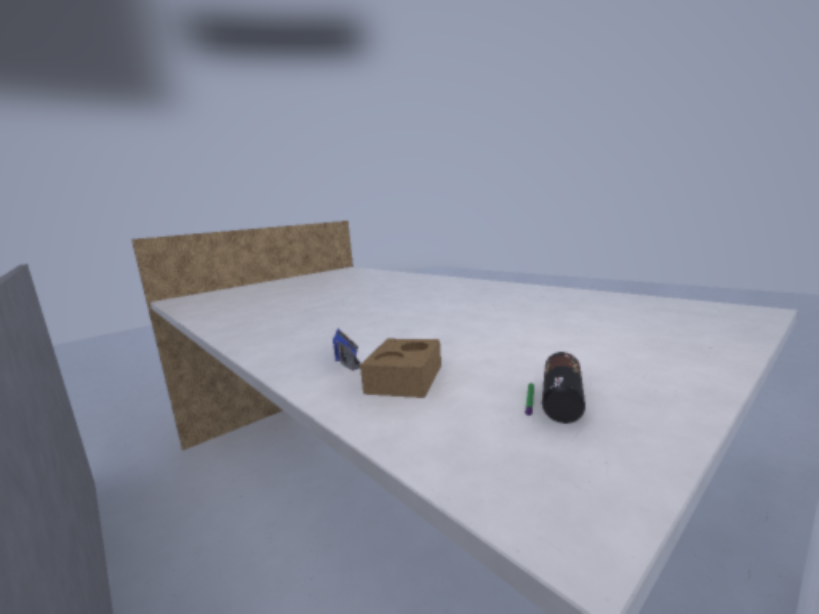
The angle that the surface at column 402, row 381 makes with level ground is 90°.
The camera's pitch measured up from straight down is 76°.
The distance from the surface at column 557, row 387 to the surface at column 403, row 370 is 0.227 m.
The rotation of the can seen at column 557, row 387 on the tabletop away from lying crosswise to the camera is 70°.
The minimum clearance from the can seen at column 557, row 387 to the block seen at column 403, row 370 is 0.175 m.
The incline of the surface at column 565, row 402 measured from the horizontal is 90°.
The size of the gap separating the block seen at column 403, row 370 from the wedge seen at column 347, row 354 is 0.044 m.
